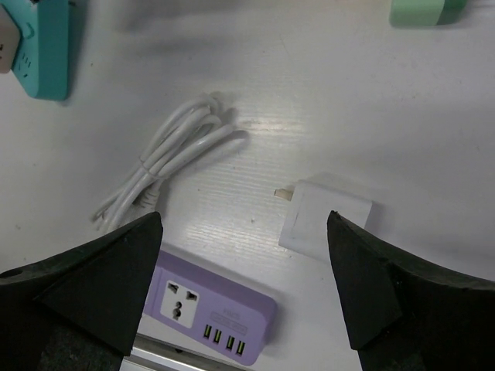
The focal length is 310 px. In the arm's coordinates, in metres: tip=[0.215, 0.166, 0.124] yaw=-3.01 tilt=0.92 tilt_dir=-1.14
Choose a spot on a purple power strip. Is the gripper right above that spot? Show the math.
Purple power strip: at (224, 314)
Spot straight below the gripper: (288, 206)
Offset right in the image ≈ -0.053 m
Offset up in the image ≈ -0.091 m
Image right, in the arm's axes = (cos(yaw), sin(yaw)) = (cos(-3.01), sin(-3.01)) = (-0.991, -0.131)
Image up, in the arm's axes = (-sin(yaw), cos(yaw)) = (0.131, -0.991)
Move = offset right × image right + offset up × image up = -0.053 × (-0.991, -0.131) + (-0.091) × (0.131, -0.991) = (0.041, 0.097) m
Target = tip + move = (0.215, 0.166) + (0.041, 0.097) = (0.256, 0.263) m
Length of the move = √(0.041² + 0.097²) = 0.105 m
Lined up (within 0.02 m)? 0.105 ≥ 0.02, so no
